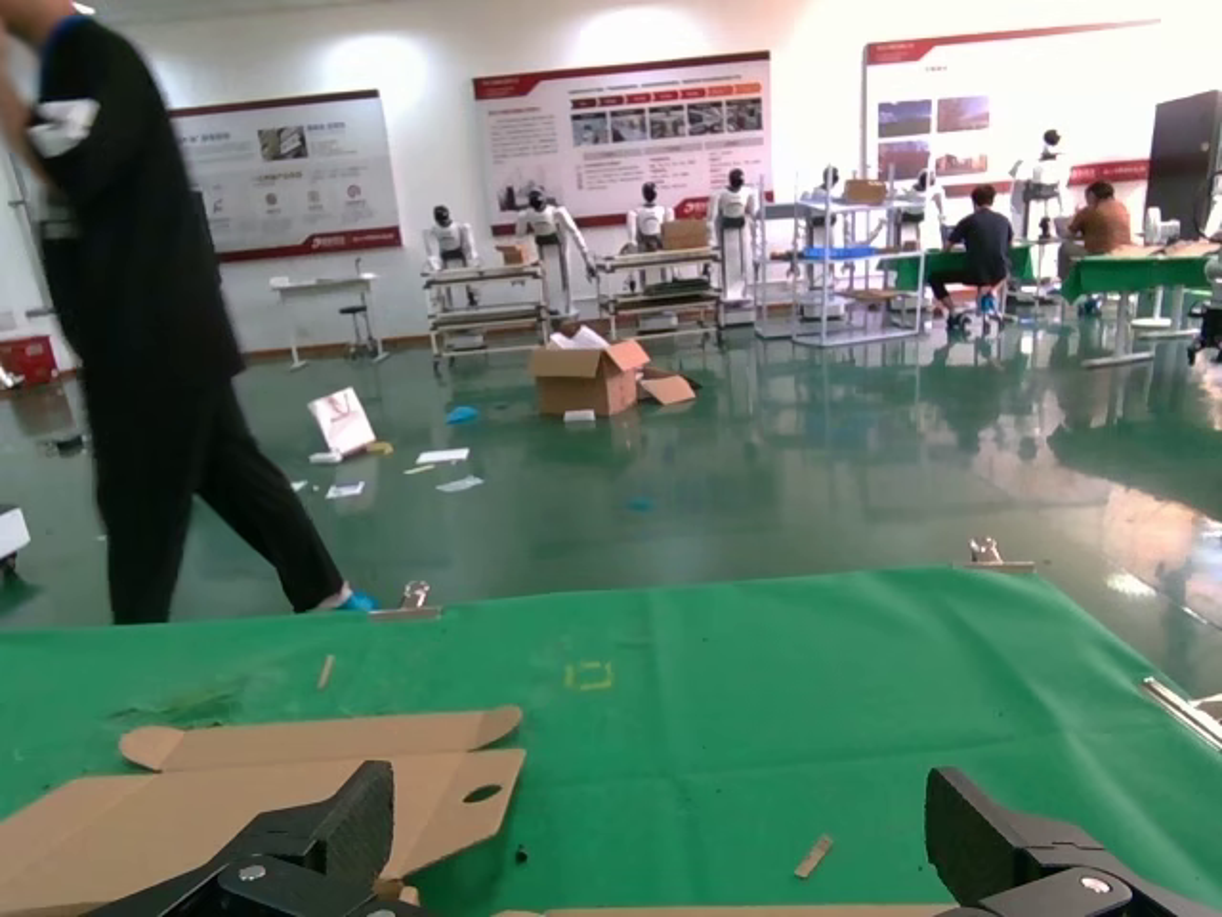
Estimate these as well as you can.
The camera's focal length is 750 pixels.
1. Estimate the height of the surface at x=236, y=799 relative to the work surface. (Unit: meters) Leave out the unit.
0.015
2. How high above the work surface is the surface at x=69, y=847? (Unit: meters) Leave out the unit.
0.037
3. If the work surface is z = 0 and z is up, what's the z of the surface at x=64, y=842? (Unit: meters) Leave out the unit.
0.034
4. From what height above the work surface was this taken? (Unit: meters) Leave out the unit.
0.361
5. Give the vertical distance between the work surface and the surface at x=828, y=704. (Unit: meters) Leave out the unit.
0.000
